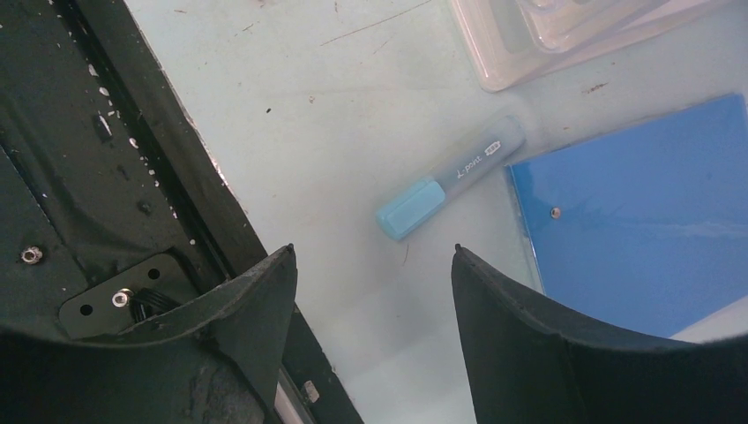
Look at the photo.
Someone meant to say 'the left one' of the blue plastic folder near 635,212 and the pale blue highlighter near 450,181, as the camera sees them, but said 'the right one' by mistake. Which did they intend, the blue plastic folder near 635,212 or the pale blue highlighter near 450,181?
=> The pale blue highlighter
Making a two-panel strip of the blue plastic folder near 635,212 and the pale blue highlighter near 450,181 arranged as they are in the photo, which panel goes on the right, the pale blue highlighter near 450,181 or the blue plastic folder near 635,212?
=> The blue plastic folder
